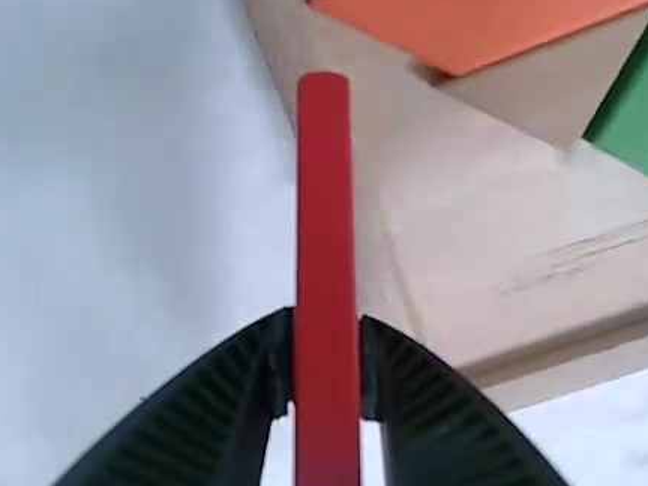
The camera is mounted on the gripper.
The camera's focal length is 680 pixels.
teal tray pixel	Not in this picture
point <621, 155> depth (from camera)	16.2 cm
